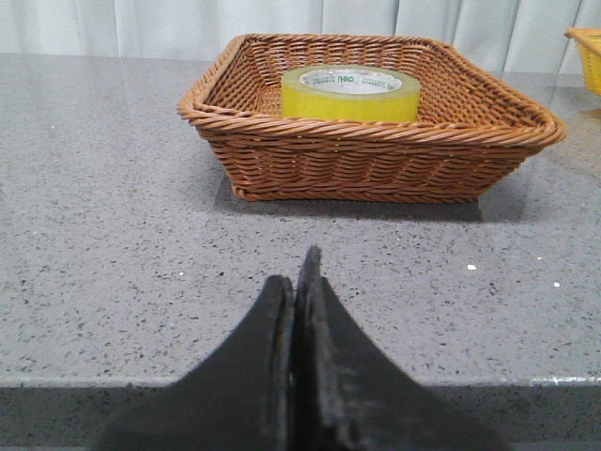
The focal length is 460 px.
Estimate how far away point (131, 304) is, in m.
0.220
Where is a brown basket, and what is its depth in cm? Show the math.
Position in the image: (377, 160)
Edge pixels: (181, 116), (560, 121)
Apparent size = sqrt((560 - 181)**2 + (121 - 116)**2) = 379 px
Actual size ~ 23.1 cm
Distance = focal length * actual size / apparent size = 460 * 23.1 / 379 = 28.0 cm
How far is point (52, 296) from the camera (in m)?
0.223
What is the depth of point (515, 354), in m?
0.201
